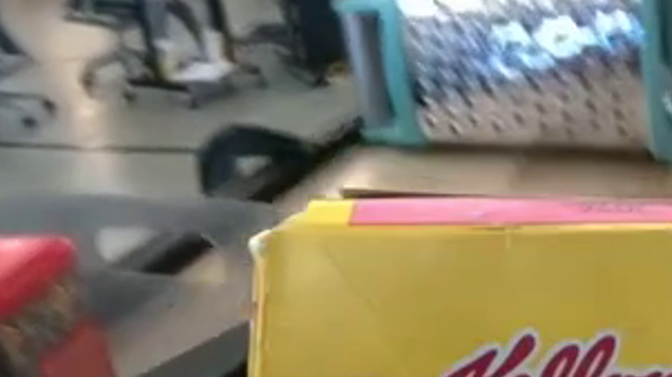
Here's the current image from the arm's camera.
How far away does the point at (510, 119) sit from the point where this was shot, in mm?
476 mm
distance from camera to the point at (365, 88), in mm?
551 mm
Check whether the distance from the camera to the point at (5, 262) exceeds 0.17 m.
yes
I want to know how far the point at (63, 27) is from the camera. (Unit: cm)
477.1 cm
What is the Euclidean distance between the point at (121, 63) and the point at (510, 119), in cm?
425.5 cm
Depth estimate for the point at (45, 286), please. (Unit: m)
0.230 m
